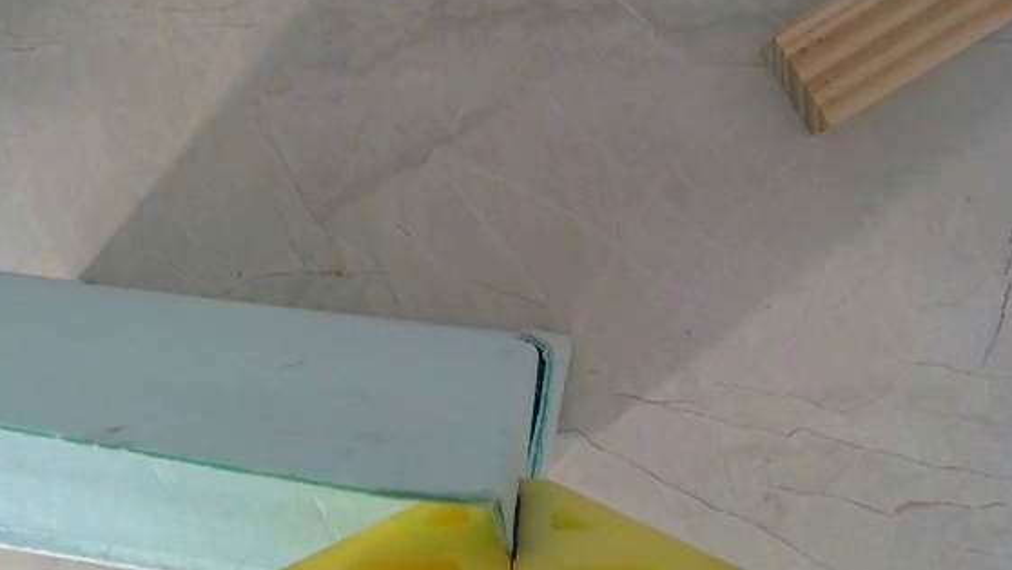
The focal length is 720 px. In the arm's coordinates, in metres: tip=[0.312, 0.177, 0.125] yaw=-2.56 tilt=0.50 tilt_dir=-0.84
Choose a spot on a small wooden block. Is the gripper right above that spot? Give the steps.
Small wooden block: pixel (902, 19)
Spot straight below the gripper: (541, 390)
Gap right in the image ~ 0.095 m
Gap up in the image ~ 0.097 m
Image right, in the arm's axes = (cos(yaw), sin(yaw)) = (cos(-2.56), sin(-2.56)) = (-0.836, -0.549)
Image up, in the arm's axes = (-sin(yaw), cos(yaw)) = (0.549, -0.836)
Move = gap right * image right + gap up * image up = 0.095 * (-0.836, -0.549) + 0.097 * (0.549, -0.836) = (-0.026, -0.133) m
New position = tip + move = (0.312, 0.177) + (-0.026, -0.133) = (0.286, 0.044) m
Distance to move = sqrt((-0.026)**2 + (-0.133)**2) = 0.136 m
Lined up (within 0.02 m)? 0.136 >= 0.02, so no
